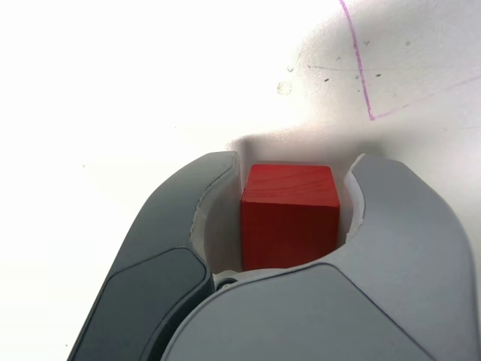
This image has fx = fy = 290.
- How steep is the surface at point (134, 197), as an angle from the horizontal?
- ~0 degrees
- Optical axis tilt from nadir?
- ~27 degrees
